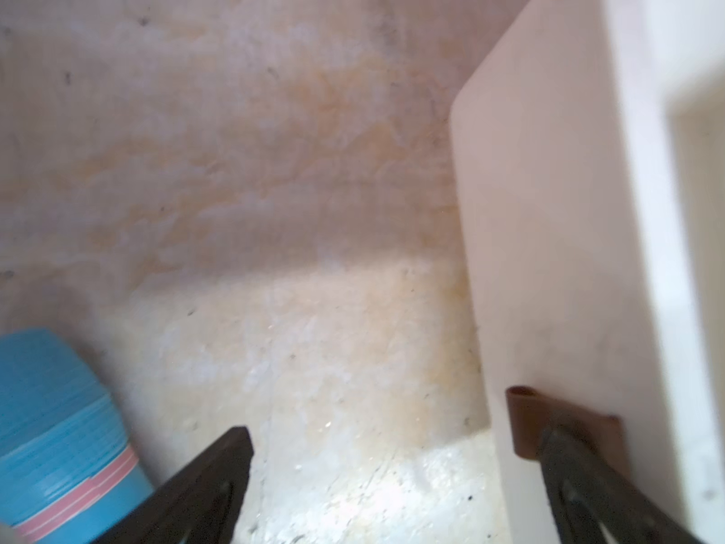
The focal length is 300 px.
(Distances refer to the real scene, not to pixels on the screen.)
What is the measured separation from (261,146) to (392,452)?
196 millimetres

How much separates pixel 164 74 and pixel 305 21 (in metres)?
0.090

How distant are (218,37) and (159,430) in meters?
0.208

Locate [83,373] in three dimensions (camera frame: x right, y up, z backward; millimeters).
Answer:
(-120, -41, -147)

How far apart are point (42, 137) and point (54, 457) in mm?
140

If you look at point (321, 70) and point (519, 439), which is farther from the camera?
point (321, 70)

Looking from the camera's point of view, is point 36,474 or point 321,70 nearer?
point 36,474

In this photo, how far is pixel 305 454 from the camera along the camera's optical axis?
0.184m

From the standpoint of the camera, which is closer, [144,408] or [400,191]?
[144,408]

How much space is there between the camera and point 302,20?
0.661ft

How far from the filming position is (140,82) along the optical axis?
17.9cm

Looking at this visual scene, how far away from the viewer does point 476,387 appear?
0.693ft

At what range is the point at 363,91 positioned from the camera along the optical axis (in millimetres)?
207

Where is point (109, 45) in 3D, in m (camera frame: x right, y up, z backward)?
(-0.133, 0.113, -0.177)

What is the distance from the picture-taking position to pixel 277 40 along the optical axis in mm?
197

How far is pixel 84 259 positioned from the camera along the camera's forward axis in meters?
0.169

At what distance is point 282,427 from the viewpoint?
0.183m
